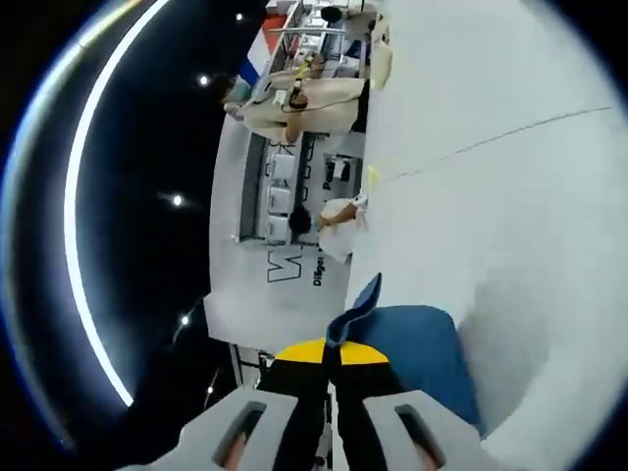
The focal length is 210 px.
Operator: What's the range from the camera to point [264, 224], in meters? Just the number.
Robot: 2.6
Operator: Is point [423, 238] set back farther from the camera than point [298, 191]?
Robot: No
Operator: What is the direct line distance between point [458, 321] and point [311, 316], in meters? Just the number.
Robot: 2.8
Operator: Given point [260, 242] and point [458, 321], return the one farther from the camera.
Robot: point [260, 242]
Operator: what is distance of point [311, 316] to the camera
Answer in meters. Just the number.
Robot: 2.8
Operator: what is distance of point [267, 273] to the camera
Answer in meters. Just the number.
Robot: 2.8
